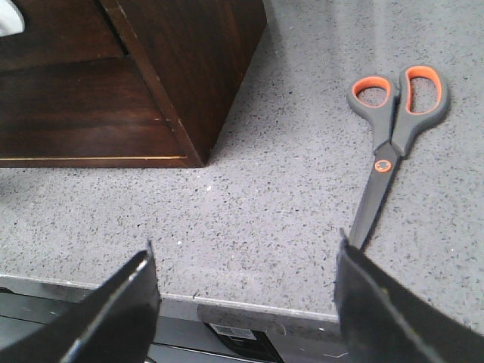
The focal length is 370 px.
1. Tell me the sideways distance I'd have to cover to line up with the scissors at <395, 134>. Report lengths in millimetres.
114 mm to the right
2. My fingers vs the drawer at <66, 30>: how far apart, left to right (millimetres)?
116 mm to the left
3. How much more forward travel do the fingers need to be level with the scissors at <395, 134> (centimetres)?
17.0 cm
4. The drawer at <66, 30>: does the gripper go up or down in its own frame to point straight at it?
Up
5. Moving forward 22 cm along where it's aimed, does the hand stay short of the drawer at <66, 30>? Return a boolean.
False
